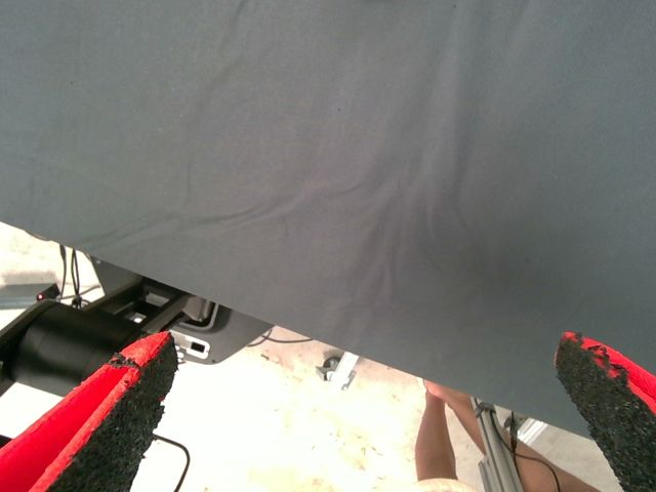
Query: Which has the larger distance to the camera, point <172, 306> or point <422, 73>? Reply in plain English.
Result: Measured from the camera, the farther of point <172, 306> and point <422, 73> is point <172, 306>.
